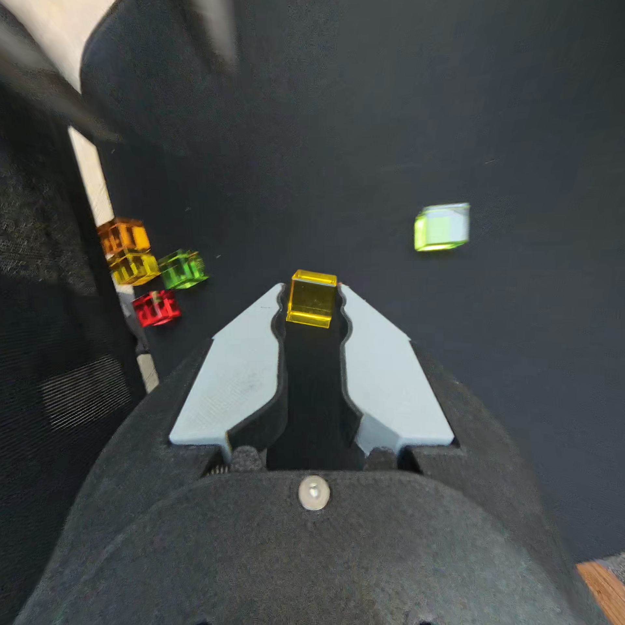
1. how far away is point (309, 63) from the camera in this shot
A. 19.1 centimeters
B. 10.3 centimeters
A
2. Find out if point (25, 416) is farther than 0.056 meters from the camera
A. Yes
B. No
A
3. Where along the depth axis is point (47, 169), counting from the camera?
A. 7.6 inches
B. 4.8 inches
A
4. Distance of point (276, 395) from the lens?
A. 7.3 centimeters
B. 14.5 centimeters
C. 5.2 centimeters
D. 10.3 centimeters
A
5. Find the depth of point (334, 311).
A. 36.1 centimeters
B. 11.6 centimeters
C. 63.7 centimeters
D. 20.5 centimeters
D
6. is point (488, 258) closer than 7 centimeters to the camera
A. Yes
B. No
B
